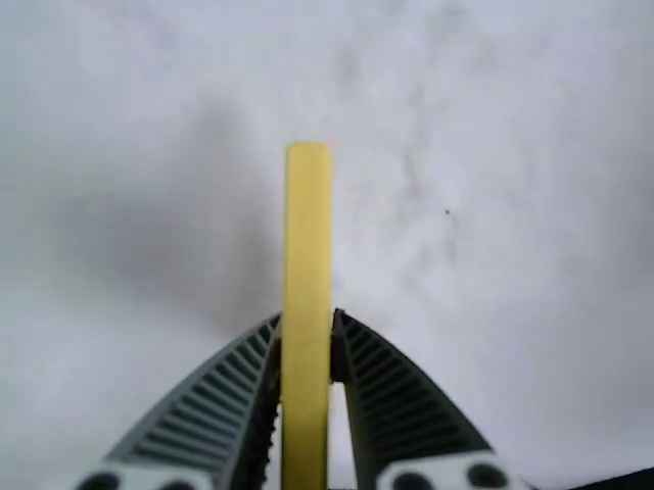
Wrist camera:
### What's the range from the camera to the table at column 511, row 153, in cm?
about 12 centimeters

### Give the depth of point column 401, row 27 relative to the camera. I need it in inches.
about 4 inches

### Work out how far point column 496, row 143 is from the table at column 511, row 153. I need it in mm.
about 6 millimeters

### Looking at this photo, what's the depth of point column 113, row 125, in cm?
about 12 centimeters

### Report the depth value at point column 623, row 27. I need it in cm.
about 11 centimeters

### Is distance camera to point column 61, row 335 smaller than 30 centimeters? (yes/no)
yes

